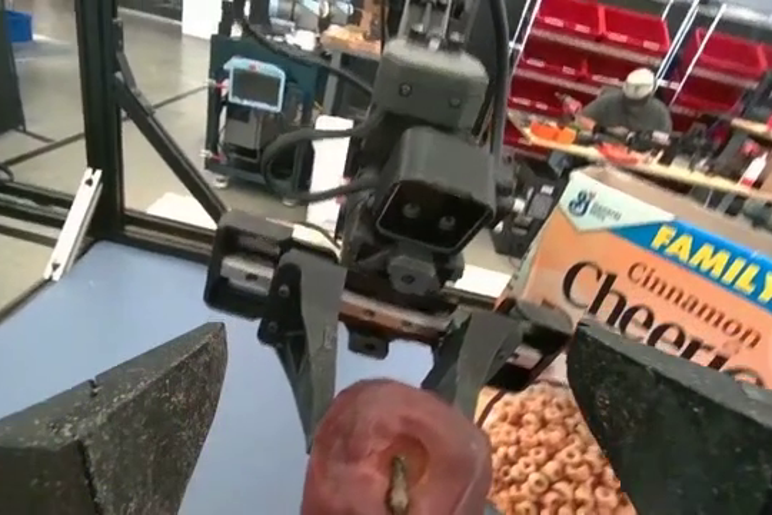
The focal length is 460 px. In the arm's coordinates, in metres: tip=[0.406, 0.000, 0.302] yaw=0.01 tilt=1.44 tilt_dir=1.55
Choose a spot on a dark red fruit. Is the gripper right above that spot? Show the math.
Dark red fruit: pixel (392, 431)
Spot straight below the gripper: (353, 467)
Offset right in the image ≈ 0.010 m
Offset up in the image ≈ 0.009 m
Image right, in the arm's axes = (cos(yaw), sin(yaw)) = (cos(0.01), sin(0.01)) = (1.000, 0.010)
Image up, in the arm's axes = (-sin(yaw), cos(yaw)) = (-0.010, 1.000)
Move = offset right * image right + offset up * image up = 0.010 * (1.000, 0.010) + 0.009 * (-0.010, 1.000) = (0.010, 0.009) m
Target = tip + move = (0.406, 0.000) + (0.010, 0.009) = (0.416, 0.009) m
Distance to move = sqrt(0.010^2 + 0.009^2) = 0.013 m
Lined up (within 0.02 m)? 0.013 < 0.02, so yes
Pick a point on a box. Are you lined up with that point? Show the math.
Box: pixel (646, 263)
Spot straight below the gripper: (353, 467)
Offset right in the image ≈ 0.186 m
Offset up in the image ≈ 0.162 m
Image right, in the arm's axes = (cos(yaw), sin(yaw)) = (cos(0.01), sin(0.01)) = (1.000, 0.010)
Image up, in the arm's axes = (-sin(yaw), cos(yaw)) = (-0.010, 1.000)
Move = offset right * image right + offset up * image up = 0.186 * (1.000, 0.010) + 0.162 * (-0.010, 1.000) = (0.184, 0.164) m
Target = tip + move = (0.406, 0.000) + (0.184, 0.164) = (0.590, 0.164) m
Distance to move = sqrt(0.184^2 + 0.164^2) = 0.246 m
Lined up (within 0.02 m)? 0.246 >= 0.02, so no
